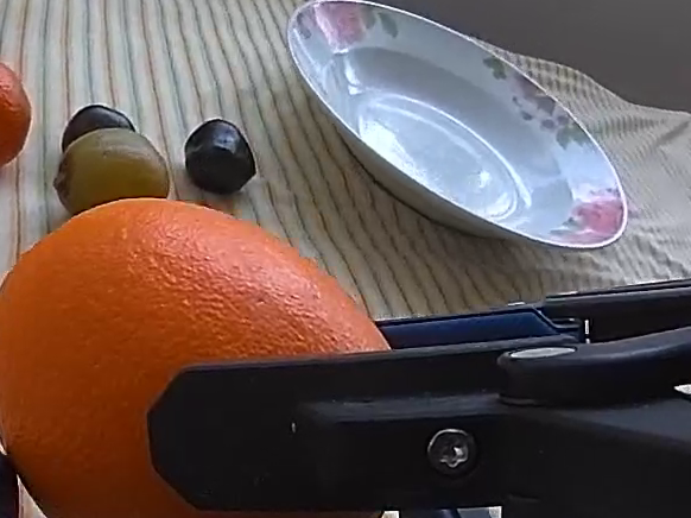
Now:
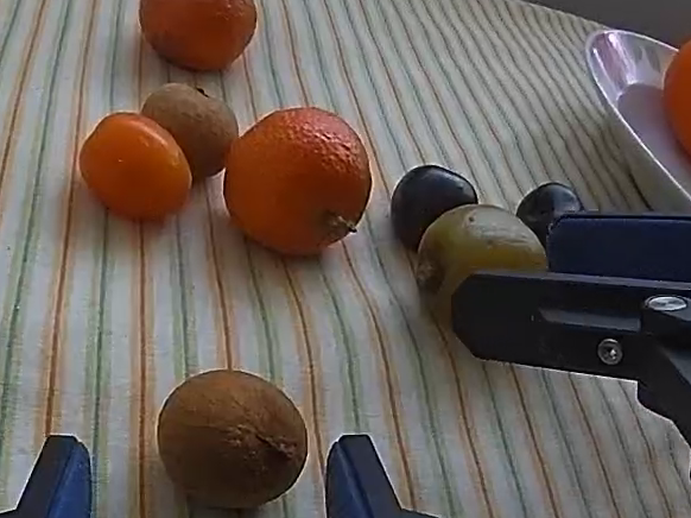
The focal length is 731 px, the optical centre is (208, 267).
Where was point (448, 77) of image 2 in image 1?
[168, 44]
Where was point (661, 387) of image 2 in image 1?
moved
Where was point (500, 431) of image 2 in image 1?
hidden
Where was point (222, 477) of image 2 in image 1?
out of view
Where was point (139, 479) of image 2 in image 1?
out of view
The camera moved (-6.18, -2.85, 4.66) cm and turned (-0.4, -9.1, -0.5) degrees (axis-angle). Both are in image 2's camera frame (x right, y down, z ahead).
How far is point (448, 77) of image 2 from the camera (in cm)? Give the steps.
Match in image 1: (168, 44)
Lens distortion: too large to triangulate
Estimated depth ≈ 27.4 cm
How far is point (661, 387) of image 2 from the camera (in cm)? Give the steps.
Match in image 1: it moved, so can't triangulate
Estimated depth ≈ 10.0 cm
